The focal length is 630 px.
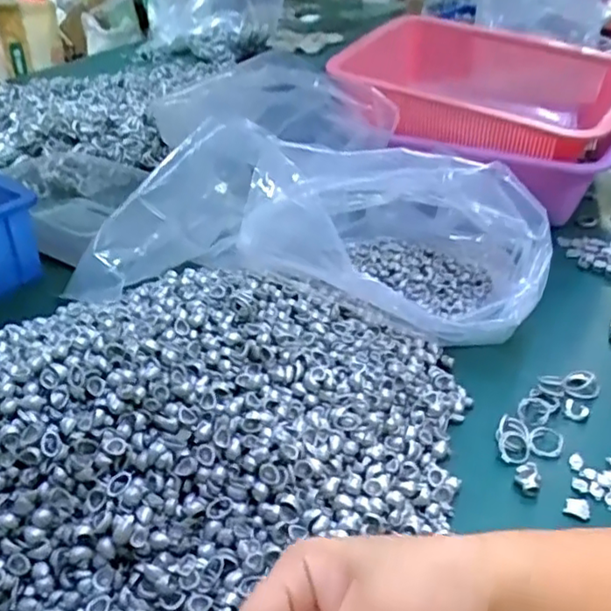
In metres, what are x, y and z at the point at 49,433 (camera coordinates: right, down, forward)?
(-0.143, 0.072, 0.354)

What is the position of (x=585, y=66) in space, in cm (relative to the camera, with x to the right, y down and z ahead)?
(27.7, -23.6, 62.6)

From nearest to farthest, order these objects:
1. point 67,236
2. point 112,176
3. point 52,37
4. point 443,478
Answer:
point 443,478, point 67,236, point 112,176, point 52,37

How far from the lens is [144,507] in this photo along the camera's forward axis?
1.113ft

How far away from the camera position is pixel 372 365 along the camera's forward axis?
1.424ft

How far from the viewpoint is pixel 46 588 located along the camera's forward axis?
1.052 feet

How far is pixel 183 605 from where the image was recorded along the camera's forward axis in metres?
0.315

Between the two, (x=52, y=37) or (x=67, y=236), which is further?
(x=52, y=37)

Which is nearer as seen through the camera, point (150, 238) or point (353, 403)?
point (353, 403)

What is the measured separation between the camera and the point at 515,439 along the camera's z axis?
40.5cm

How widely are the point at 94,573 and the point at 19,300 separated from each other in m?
0.305

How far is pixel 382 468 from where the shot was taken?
37.5 centimetres

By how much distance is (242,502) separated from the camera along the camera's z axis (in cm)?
35.2

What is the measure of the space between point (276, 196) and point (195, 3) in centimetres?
105.8

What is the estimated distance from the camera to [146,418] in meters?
0.373

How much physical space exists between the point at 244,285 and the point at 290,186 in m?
0.080

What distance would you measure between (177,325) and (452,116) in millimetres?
379

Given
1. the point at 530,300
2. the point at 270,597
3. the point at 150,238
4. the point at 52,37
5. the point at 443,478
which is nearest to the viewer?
the point at 270,597

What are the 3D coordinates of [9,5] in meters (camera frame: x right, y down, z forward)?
(-1.111, -1.124, 2.373)

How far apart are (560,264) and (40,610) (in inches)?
19.05

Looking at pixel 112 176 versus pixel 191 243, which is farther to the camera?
pixel 112 176

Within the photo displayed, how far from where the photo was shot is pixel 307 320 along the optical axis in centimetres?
45.3

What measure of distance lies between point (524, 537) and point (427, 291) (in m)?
0.293
